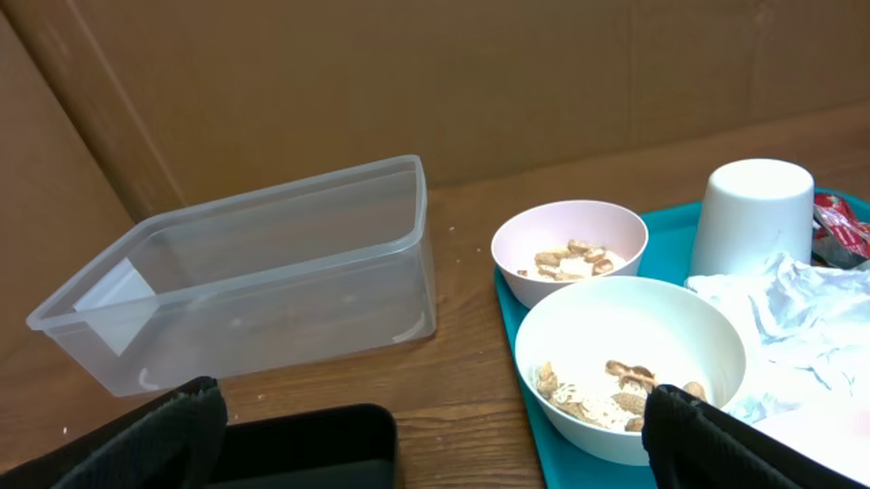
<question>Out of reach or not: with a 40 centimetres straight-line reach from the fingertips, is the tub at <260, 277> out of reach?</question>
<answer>No</answer>
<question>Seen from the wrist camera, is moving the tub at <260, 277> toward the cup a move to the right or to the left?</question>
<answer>Right</answer>
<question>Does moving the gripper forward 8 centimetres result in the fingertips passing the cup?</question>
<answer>No</answer>
